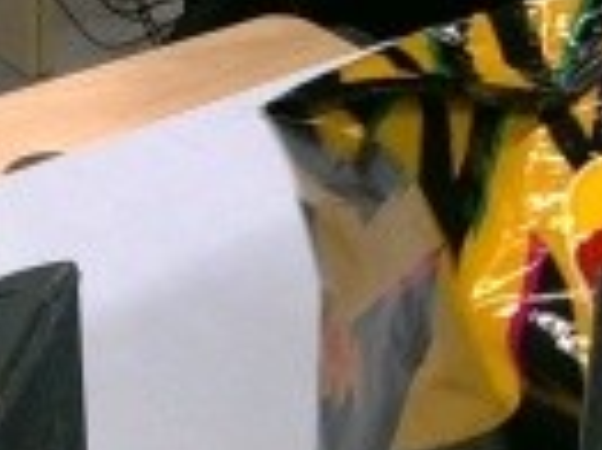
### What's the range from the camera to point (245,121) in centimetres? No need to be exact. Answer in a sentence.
The camera sees point (245,121) at a depth of 52 cm.

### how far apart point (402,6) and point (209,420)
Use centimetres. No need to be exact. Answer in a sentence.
Measured in 3D, the distance from point (402,6) to point (209,420) is 127 cm.

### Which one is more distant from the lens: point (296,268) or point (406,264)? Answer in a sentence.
Of the pair point (296,268) and point (406,264), the one farther out is point (296,268).

